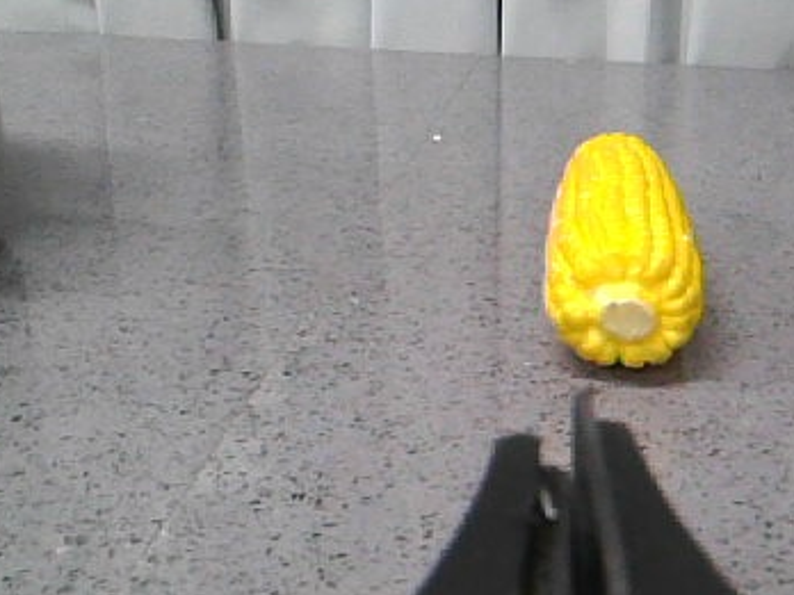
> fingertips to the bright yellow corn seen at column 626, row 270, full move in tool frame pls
right by 0.020 meters, down by 0.067 meters, forward by 0.216 meters
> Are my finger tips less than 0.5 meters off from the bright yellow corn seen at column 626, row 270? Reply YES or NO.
YES
